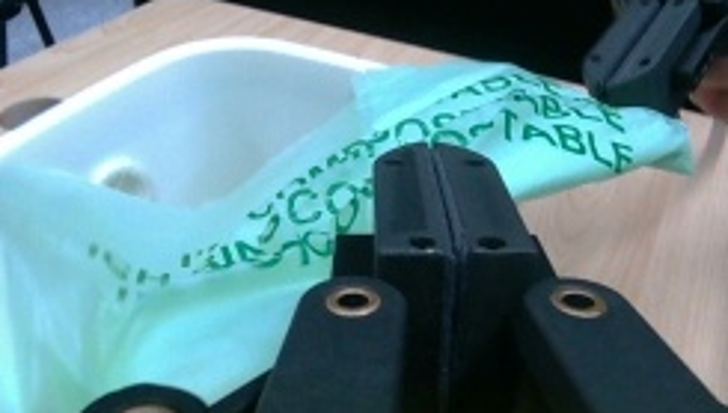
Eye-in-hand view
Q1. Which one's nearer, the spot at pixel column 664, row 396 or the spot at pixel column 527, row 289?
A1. spot at pixel column 664, row 396

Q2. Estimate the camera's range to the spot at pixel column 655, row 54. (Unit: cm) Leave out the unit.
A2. 16.8

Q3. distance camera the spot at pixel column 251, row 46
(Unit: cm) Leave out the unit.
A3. 21.0

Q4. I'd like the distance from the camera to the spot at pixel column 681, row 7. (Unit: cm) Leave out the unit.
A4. 17.5

